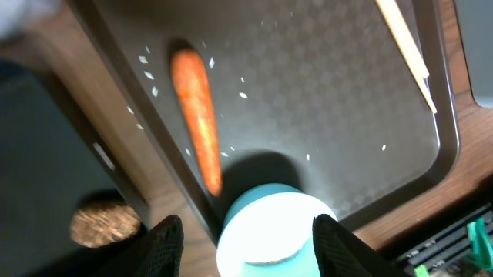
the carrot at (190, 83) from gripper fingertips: 14 centimeters
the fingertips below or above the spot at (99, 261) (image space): above
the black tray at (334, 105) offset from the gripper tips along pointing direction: 18 centimeters
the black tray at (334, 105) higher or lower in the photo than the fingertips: higher
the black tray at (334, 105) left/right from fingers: right: 9 centimeters
